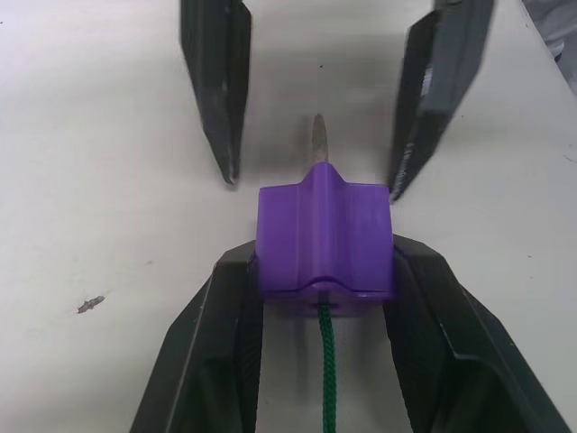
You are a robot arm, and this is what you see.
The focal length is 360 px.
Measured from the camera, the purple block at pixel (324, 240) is 3 inches away.
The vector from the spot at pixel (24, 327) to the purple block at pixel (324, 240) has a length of 4 inches.
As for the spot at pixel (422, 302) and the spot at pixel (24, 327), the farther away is the spot at pixel (24, 327).
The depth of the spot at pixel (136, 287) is 4 inches.
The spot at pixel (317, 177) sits 3 inches from the camera.
